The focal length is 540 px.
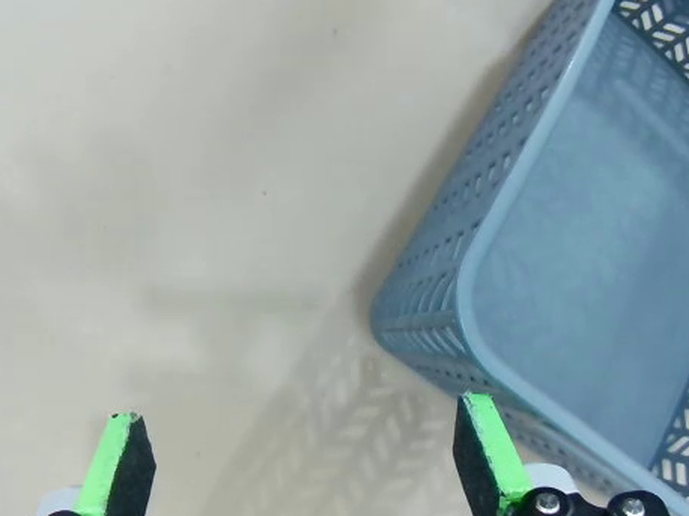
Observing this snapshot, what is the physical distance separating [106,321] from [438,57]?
219 millimetres

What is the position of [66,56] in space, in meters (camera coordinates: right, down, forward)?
(-0.140, -0.104, 0.241)

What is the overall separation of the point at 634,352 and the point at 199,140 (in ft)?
0.866

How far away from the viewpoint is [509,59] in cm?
29.8

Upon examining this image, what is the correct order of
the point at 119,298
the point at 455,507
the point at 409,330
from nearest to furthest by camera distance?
the point at 409,330 < the point at 119,298 < the point at 455,507

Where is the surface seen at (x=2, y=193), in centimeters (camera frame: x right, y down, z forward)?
(-16.3, -3.2, 22.6)

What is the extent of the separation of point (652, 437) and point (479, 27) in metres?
0.264

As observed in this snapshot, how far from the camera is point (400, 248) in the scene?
265 millimetres

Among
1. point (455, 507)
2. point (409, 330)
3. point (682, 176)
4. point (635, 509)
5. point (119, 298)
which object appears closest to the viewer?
point (635, 509)

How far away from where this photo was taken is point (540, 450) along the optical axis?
240 mm

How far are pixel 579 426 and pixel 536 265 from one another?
0.142 m

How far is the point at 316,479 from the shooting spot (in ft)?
0.787

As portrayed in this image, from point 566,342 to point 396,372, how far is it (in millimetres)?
97

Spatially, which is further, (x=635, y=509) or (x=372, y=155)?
(x=372, y=155)

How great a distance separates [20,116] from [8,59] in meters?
0.036

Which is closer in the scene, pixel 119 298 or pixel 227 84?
pixel 119 298

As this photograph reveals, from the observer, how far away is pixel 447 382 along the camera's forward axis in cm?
22.8

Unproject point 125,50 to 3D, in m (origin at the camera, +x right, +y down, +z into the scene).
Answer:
(-0.110, -0.106, 0.248)

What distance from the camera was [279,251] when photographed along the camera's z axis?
0.251 m

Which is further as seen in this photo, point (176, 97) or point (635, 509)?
point (176, 97)

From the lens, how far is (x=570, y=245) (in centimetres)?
28.5

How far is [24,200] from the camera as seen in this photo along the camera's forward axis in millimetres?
228

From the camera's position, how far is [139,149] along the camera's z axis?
243 millimetres
